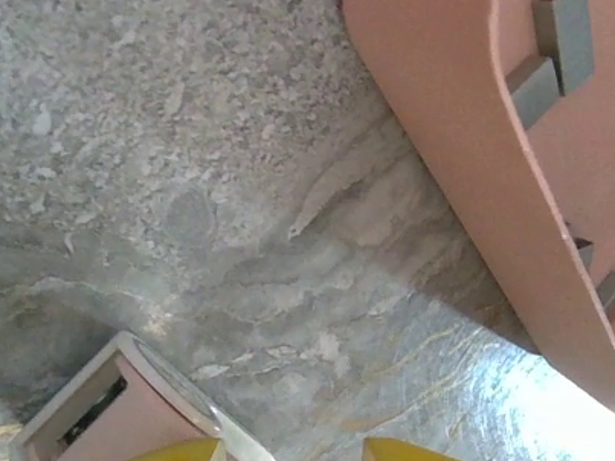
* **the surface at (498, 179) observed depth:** 112 mm
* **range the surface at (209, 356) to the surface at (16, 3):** 76 mm
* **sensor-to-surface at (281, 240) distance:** 129 mm
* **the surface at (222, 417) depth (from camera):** 131 mm
